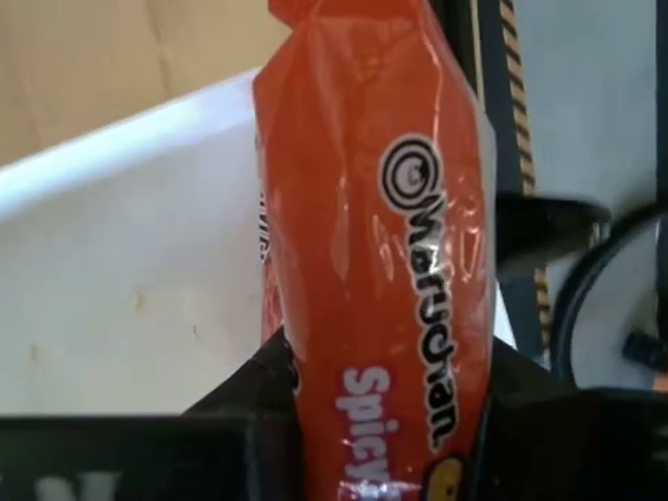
What distance is the red packet near x=373, y=209 from the camera at (centimetres)? Round it. Leave out the unit. 6
quick check: pixel x=305, y=184 or pixel x=159, y=196 closer to cam? pixel x=305, y=184
How far is pixel x=159, y=196 away from the red packet near x=373, y=209 (centimetres)? Round it. Leave out the unit. 13
